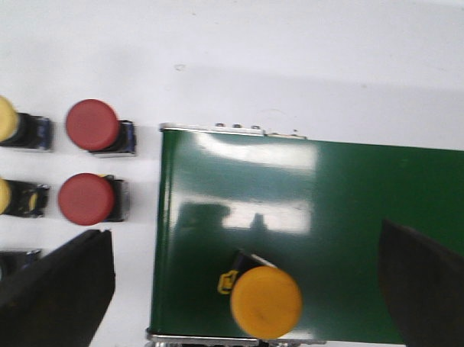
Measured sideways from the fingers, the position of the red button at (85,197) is 11 centimetres left.
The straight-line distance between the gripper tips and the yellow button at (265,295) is 9 centimetres.
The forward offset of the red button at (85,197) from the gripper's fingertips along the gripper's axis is 15 centimetres.
